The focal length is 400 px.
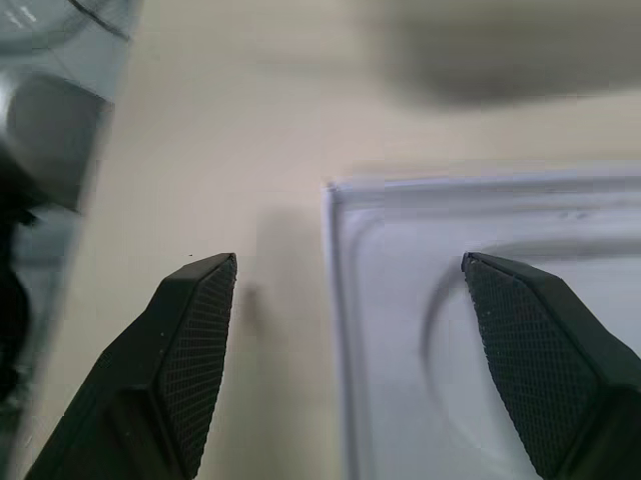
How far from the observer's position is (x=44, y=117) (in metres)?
0.257

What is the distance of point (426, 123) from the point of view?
12.6cm

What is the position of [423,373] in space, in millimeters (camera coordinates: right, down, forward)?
(27, 34, 99)

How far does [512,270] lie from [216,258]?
0.213 ft

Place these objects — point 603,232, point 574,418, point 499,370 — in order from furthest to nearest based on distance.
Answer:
point 603,232 → point 499,370 → point 574,418

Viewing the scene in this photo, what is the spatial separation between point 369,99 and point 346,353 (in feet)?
0.273

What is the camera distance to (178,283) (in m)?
0.074

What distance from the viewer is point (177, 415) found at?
0.208 ft

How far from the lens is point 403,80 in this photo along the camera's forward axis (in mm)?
135

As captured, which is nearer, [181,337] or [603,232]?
[181,337]

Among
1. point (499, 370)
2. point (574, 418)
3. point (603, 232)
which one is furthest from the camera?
point (603, 232)

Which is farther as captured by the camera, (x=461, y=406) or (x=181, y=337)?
(x=461, y=406)

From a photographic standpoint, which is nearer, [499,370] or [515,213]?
[499,370]

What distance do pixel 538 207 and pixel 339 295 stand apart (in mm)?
63

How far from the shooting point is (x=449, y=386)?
0.321ft

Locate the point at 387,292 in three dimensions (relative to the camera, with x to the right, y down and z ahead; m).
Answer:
(0.020, 0.015, 0.108)

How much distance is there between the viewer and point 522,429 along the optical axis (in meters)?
0.073

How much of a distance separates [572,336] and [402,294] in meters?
0.047

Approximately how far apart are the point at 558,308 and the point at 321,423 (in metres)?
0.060

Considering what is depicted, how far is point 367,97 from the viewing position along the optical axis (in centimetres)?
13.3

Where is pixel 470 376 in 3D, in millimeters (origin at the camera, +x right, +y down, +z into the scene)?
(39, 35, 99)

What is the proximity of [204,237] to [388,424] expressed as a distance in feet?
0.236

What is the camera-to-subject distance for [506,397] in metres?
0.078
